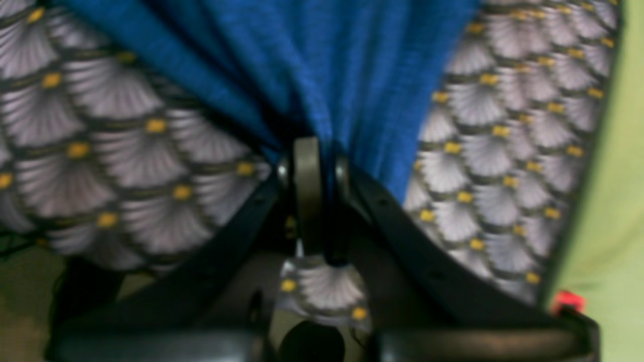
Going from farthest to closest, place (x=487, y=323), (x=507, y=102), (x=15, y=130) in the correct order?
(x=507, y=102), (x=15, y=130), (x=487, y=323)

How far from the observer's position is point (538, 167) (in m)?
0.161

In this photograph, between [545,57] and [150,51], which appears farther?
[545,57]

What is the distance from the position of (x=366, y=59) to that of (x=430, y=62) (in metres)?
0.032

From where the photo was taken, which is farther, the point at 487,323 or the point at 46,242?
the point at 46,242

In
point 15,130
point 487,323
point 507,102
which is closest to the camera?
point 487,323

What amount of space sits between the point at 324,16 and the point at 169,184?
9.5 centimetres

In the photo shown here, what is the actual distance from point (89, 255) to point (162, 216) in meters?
0.029

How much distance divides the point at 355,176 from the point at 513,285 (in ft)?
0.447

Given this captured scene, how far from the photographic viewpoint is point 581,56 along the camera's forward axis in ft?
0.558

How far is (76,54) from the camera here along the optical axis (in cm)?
10.4

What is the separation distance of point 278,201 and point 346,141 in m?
0.044

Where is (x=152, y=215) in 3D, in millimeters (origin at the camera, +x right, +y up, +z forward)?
(-68, -14, 110)

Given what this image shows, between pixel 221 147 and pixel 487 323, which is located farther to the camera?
pixel 221 147

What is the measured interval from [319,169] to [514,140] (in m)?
0.128

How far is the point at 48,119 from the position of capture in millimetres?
101

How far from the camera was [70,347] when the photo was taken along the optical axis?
0.127 feet

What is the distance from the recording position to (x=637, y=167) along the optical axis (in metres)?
0.186

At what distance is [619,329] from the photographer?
0.192m

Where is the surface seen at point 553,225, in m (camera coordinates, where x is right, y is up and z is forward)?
(0.139, -0.027, 0.165)

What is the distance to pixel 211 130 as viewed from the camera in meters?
0.116

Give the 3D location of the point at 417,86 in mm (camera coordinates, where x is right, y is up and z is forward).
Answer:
(44, 44, 126)

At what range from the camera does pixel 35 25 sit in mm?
100
